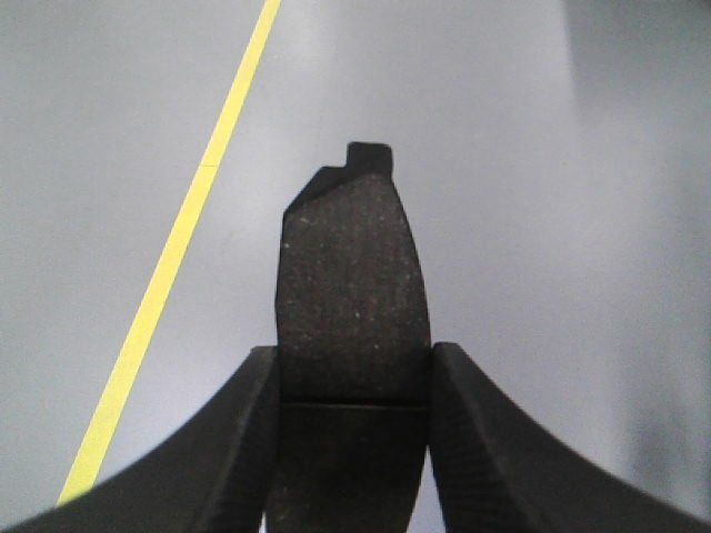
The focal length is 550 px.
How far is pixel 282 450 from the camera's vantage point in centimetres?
12.3

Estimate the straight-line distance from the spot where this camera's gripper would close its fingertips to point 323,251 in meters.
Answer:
0.032

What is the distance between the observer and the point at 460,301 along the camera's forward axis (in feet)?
4.097

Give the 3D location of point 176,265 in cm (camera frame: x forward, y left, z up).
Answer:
(133.6, 43.5, -4.3)

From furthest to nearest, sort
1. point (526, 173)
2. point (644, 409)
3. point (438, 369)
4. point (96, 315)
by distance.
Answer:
point (526, 173) > point (96, 315) > point (644, 409) > point (438, 369)

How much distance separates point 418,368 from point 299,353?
0.026 meters

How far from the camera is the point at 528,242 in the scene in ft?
4.379

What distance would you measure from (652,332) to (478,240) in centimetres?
42.2

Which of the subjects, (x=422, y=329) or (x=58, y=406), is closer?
(x=422, y=329)

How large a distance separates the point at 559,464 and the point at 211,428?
0.050 meters

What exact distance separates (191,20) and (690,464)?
6.440ft

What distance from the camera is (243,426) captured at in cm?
8.6

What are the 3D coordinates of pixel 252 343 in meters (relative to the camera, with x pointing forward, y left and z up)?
(1.201, 0.225, -0.209)

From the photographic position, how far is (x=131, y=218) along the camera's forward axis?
143.7 centimetres

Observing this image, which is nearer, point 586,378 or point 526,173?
point 586,378

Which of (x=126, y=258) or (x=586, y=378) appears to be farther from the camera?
(x=126, y=258)

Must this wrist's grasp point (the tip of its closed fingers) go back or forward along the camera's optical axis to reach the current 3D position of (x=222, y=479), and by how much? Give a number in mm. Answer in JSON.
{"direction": "back", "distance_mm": 51}

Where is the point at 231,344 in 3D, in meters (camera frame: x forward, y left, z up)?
(1.207, 0.272, -0.212)

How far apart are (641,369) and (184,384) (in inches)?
37.25

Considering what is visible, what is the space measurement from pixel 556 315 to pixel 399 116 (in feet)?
2.434

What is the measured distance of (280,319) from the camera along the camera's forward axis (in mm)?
124

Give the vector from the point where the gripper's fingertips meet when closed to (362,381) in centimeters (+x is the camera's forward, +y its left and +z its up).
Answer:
(-0.3, -0.1, 0.2)

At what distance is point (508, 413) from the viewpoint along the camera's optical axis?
0.299 ft

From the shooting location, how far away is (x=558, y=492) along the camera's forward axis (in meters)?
0.067

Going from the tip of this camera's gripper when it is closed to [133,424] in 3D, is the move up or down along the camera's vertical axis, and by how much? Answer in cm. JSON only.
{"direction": "down", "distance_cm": 32.8}

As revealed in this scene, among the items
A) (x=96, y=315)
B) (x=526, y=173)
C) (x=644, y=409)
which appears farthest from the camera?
(x=526, y=173)

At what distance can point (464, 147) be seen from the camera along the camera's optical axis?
1531 millimetres
